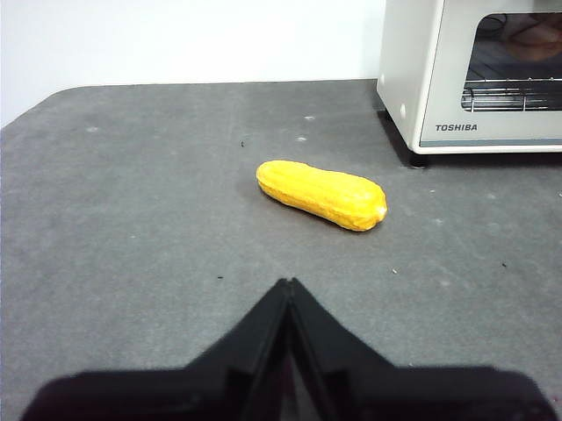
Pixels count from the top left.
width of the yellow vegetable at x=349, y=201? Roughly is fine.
Close to 40 mm.
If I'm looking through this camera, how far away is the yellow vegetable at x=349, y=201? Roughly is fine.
Looks like 327 mm.
